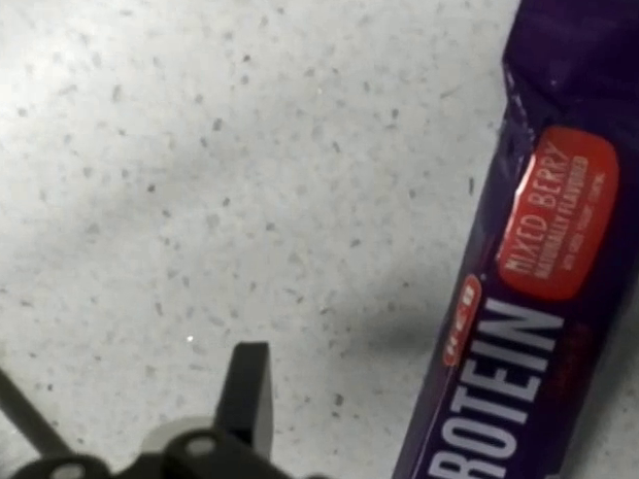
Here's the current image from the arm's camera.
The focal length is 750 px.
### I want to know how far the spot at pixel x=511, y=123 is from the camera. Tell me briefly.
Depth: 16.0 cm.

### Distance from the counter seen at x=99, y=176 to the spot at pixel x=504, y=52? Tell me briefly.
Straight line: 9.9 cm.

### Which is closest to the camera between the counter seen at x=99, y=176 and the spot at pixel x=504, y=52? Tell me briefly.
It's the spot at pixel x=504, y=52.

